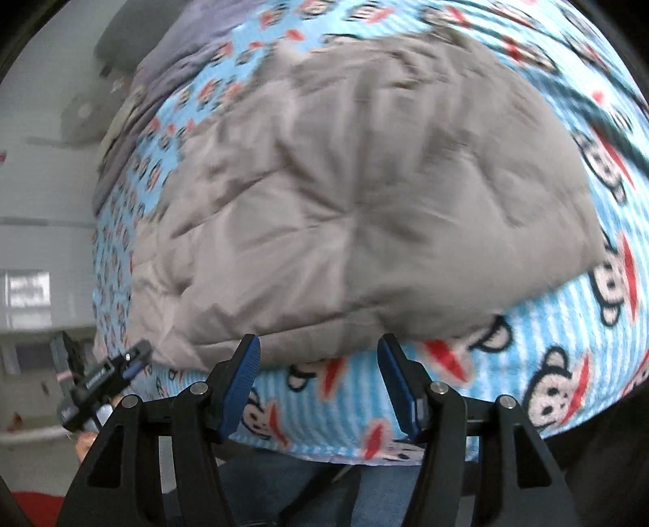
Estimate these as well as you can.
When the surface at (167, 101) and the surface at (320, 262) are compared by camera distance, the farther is the surface at (167, 101).
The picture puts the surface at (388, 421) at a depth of 16.6 centimetres.
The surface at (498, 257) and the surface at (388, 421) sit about 14.2 centimetres from each other.
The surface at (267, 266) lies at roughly 21.1 centimetres from the camera.
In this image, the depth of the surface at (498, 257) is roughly 12.1 centimetres.
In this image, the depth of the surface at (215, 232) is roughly 24.8 centimetres.
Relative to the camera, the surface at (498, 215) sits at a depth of 12.4 centimetres.
